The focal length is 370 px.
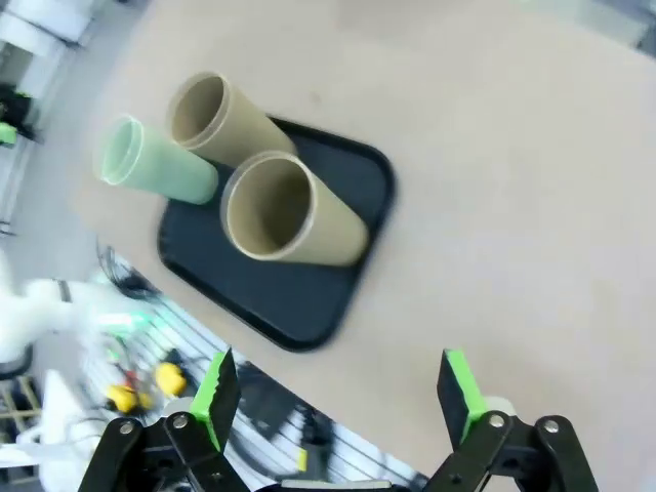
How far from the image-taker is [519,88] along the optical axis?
0.373 meters

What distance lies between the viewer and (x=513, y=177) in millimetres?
369

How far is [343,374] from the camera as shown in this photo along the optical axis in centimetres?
42.0

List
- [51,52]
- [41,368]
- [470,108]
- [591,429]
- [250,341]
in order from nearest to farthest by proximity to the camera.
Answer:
[591,429] < [470,108] < [250,341] < [41,368] < [51,52]

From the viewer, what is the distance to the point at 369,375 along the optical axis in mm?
408

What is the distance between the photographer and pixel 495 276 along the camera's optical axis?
1.204ft

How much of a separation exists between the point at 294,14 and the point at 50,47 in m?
3.768

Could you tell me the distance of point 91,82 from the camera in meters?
2.353

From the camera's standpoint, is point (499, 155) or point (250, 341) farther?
point (250, 341)

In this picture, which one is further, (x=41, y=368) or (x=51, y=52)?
(x=51, y=52)

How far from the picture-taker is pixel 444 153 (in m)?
0.402

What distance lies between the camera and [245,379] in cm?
62.3

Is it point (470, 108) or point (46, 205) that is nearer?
point (470, 108)

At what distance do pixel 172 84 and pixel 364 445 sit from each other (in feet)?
2.354

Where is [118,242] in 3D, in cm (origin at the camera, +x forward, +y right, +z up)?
(61.4, -39.3, 2.5)

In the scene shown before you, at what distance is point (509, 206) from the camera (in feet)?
1.207

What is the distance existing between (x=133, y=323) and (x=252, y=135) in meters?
0.592

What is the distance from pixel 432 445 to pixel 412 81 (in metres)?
0.436

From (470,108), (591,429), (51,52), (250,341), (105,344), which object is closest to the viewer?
(591,429)

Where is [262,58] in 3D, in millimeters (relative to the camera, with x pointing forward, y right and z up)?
(521, -106, 309)

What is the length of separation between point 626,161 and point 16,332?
946 millimetres

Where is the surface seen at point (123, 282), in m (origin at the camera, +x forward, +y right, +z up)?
(0.742, -0.462, -0.059)

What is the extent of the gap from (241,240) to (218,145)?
111 millimetres
